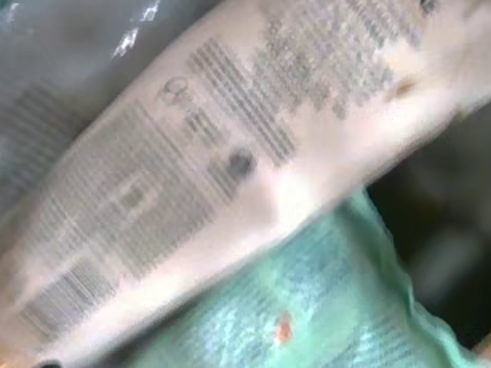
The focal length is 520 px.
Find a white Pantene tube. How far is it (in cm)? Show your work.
Location: (418, 8)
Opposite edges: (171, 46), (290, 232)
Size in the image = sqrt((290 - 171)^2 + (232 - 46)^2) = 221 px
Real size: about 5.9 cm
Distance from the camera = focal length * real size / size in the image = 520 * 5.9 / 221 = 13.9 cm
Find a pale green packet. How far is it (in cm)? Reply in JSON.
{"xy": [307, 344], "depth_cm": 16.5}
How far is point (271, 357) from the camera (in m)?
0.166
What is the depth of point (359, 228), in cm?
17.0
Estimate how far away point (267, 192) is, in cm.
14.2
